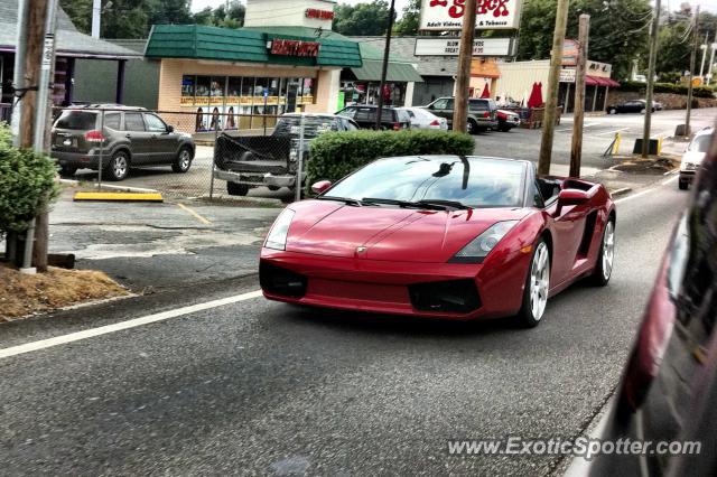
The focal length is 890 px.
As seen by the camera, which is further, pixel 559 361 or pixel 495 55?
pixel 495 55

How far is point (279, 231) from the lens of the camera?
670 centimetres

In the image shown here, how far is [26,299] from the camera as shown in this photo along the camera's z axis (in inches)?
254

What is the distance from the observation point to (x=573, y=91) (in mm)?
72938

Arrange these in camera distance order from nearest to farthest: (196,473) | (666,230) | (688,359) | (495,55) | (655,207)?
(688,359), (196,473), (666,230), (655,207), (495,55)

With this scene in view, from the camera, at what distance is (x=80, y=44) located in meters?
29.5

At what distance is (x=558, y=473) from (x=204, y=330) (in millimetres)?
3023

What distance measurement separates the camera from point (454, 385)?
16.9ft

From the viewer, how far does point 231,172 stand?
55.3ft

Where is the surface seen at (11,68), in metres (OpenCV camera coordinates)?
(-11.24, -5.50, 28.75)

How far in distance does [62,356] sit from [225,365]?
0.99 m

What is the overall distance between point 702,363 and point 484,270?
4694mm

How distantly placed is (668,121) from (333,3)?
32.5 m

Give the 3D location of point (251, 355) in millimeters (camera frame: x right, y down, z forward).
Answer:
(-676, 740, 5605)

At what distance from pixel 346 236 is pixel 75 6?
72.1 meters

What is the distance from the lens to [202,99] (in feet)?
121

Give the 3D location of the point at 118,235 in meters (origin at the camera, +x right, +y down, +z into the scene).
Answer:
(-3.00, -0.03, 11.08)

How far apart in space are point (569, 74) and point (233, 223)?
163 feet

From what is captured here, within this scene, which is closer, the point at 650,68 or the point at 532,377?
the point at 532,377

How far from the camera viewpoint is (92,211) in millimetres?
14102

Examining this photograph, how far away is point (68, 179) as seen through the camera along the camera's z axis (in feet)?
62.5

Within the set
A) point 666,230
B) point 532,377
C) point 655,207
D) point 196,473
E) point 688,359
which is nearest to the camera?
point 688,359

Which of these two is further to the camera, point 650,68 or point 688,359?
point 650,68
